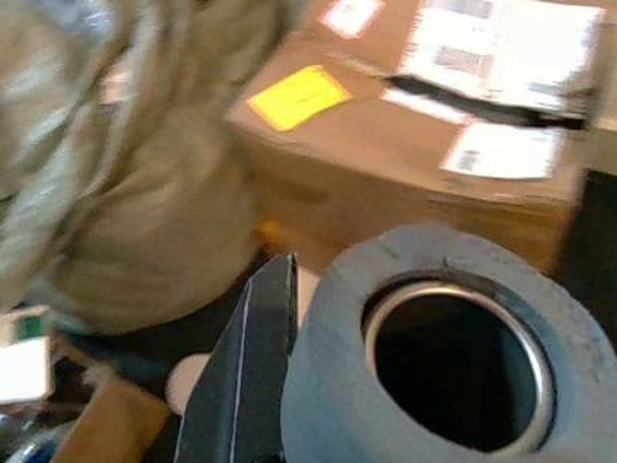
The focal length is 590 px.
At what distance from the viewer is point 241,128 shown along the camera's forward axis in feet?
2.14

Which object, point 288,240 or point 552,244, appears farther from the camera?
point 288,240

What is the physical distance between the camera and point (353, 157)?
622 millimetres

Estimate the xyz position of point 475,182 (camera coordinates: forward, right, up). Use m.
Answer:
(0.589, 0.166, 0.050)

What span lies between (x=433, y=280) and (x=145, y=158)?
61.9cm

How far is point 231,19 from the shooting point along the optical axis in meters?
0.71

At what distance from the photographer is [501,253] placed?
71 mm

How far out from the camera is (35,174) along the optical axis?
623 millimetres

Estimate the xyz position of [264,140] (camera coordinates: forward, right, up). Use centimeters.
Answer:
(64.5, -4.8, 10.1)

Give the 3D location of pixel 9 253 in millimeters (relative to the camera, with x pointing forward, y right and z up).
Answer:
(605, -309, -22)

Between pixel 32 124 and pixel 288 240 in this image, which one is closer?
pixel 32 124

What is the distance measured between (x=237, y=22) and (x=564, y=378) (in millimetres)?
720

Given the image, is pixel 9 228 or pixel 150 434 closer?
pixel 9 228

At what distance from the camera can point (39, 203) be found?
1.970 feet

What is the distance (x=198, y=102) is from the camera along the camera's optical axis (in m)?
0.68

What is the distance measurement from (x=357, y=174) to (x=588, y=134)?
24.9 cm

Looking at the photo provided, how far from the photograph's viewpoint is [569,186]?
56.6 centimetres

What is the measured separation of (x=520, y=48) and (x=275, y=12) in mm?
322

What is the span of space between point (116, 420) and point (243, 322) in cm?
72.1

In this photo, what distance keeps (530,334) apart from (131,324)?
0.80 metres

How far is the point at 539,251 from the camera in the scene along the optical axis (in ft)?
2.04
